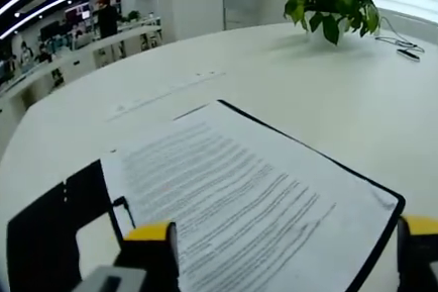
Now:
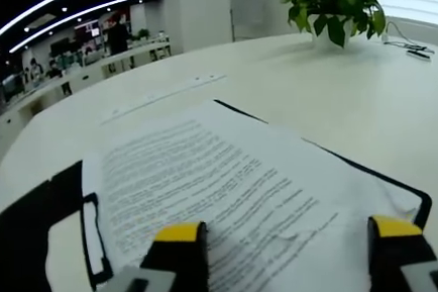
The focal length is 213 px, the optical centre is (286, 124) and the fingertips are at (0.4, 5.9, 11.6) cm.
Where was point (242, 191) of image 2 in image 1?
[260, 190]
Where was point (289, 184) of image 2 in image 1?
[298, 184]
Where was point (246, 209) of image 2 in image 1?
[266, 206]
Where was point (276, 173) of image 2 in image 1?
[287, 176]
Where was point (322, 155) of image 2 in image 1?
[323, 161]
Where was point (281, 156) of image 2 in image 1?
[289, 160]
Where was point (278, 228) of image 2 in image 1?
[293, 220]
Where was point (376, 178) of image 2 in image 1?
[366, 182]
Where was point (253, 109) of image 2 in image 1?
[257, 111]
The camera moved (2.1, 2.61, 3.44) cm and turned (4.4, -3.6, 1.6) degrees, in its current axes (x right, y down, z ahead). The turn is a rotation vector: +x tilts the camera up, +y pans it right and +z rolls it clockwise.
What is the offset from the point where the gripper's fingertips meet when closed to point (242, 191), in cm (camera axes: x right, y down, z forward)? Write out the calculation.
Same point in image 1: (260, 190)
Lens distortion: small
Corrected for the turn = (260, 190) rotated by (-4.4, 3.6, -1.6) degrees = (275, 209)
Disparity in x = 275 - 242 = 33 px
Pixels from centre = 275 - 286 = -11 px
Depth = (focal length × move right - pixels from centre × move ahead) / disparity = (213 × 2.1 - (-11) × 3.44) / 33 = (447.3 - (-37.84)) / 33 = 485.14 / 33 = 14.7 cm
Right of the camera ≈ -3.2 cm
Down from the camera ≈ 4.9 cm
From the fingertips = (right, down, depth) - fingertips = (-3.2, 4.9, 14.7) - (0.4, 5.9, 11.6) = (-3.6, -1.0, 3.1) cm
Would the fingertips close on that exact spot? no
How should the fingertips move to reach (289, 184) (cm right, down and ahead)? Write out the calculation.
Same point in image 1: (298, 184)
Lens distortion: small
Corrected for the turn = (298, 184) rotated by (-4.4, 3.6, -1.6) degrees = (314, 202)
Disparity in x = 314 - 289 = 25 px
Pixels from centre = 314 - 286 = 28 px
Depth = (focal length × move right - pixels from centre × move ahead) / disparity = (213 × 2.1 - 28 × 3.44) / 25 = (447.3 - 96.32) / 25 = 350.98 / 25 = 14.0 cm
Right of the camera = (x - centre x) × depth / focal length = (289 - 286) × 14.0 / 213 = 0.2 cm
Down from the camera = (y - centre y) × depth / focal length = (184 - 124) × 14.0 / 213 = 3.9 cm
From the fingertips = (right, down, depth) - fingertips = (0.2, 3.9, 14.0) - (0.4, 5.9, 11.6) = (-0.2, -2.0, 2.4) cm
Would the fingertips close on that exact spot? no
